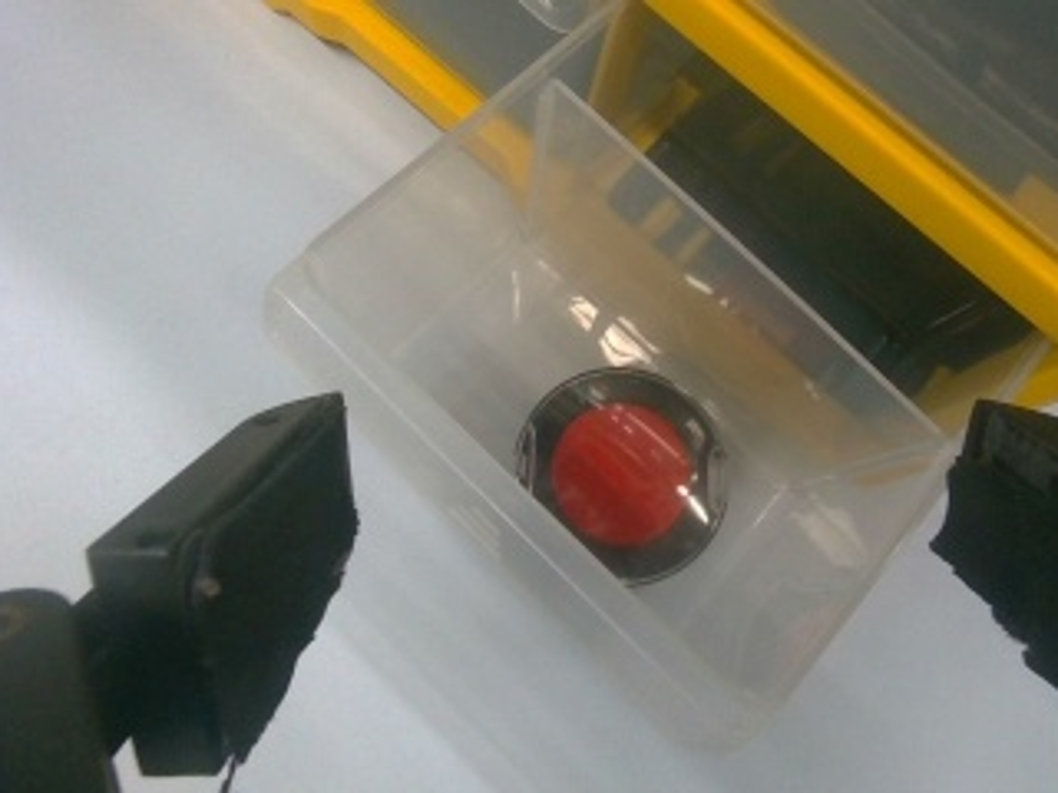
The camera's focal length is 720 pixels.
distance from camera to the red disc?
Roughly 20.0 centimetres

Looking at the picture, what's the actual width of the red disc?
Roughly 3.9 centimetres

